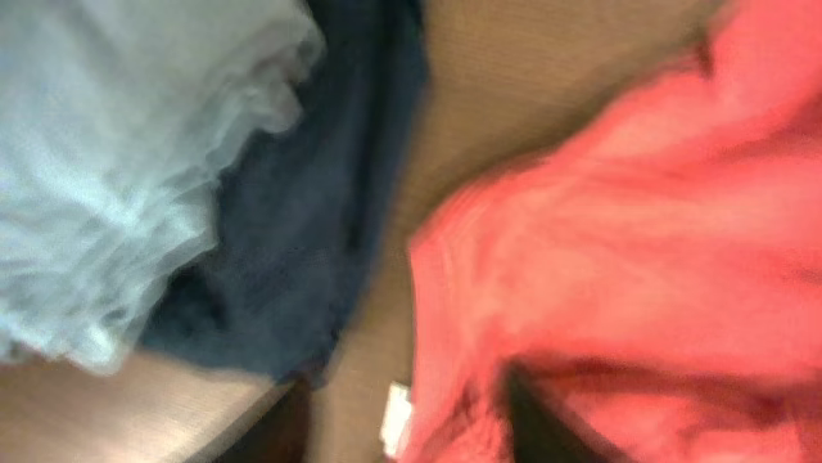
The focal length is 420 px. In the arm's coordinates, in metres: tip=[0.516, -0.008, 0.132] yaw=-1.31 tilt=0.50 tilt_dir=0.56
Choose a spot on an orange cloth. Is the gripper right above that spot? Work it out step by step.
Orange cloth: pixel (618, 264)
Spot straight below the gripper: (449, 301)
Gap right in the image ≈ 0.086 m
Gap up in the image ≈ 0.020 m
Image right, in the arm's axes = (cos(yaw), sin(yaw)) = (cos(-1.31), sin(-1.31)) = (0.258, -0.966)
Image up, in the arm's axes = (-sin(yaw), cos(yaw)) = (0.966, 0.258)
Move = gap right × image right + gap up × image up = 0.086 × (0.258, -0.966) + 0.020 × (0.966, 0.258) = (0.042, -0.078) m
Target = tip + move = (0.516, -0.008) + (0.042, -0.078) = (0.558, -0.086) m
Distance to move = √(0.042² + (-0.078)²) = 0.089 m
Lined up (within 0.02 m)? 0.089 ≥ 0.02, so no
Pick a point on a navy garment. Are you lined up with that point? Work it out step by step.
Navy garment: pixel (252, 313)
Spot straight below the gripper: (449, 301)
Gap right in the image ≈ -0.089 m
Gap up in the image ≈ -0.003 m
Image right, in the arm's axes = (cos(yaw), sin(yaw)) = (cos(-1.31), sin(-1.31)) = (0.258, -0.966)
Image up, in the arm's axes = (-sin(yaw), cos(yaw)) = (0.966, 0.258)
Move = gap right × image right + gap up × image up = -0.089 × (0.258, -0.966) + (-0.003) × (0.966, 0.258) = (-0.026, 0.085) m
Target = tip + move = (0.516, -0.008) + (-0.026, 0.085) = (0.490, 0.077) m
Distance to move = √((-0.026)² + 0.085²) = 0.089 m
Lined up (within 0.02 m)? 0.089 ≥ 0.02, so no
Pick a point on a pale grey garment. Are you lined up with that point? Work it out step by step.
Pale grey garment: pixel (144, 81)
Spot straight below the gripper: (449, 301)
Gap right in the image ≈ -0.106 m
Gap up in the image ≈ 0.090 m
Image right, in the arm's axes = (cos(yaw), sin(yaw)) = (cos(-1.31), sin(-1.31)) = (0.258, -0.966)
Image up, in the arm's axes = (-sin(yaw), cos(yaw)) = (0.966, 0.258)
Move = gap right × image right + gap up × image up = -0.106 × (0.258, -0.966) + 0.090 × (0.966, 0.258) = (0.060, 0.126) m
Target = tip + move = (0.516, -0.008) + (0.060, 0.126) = (0.576, 0.118) m
Distance to move = √(0.060² + 0.126²) = 0.140 m
Lined up (within 0.02 m)? 0.140 ≥ 0.02, so no
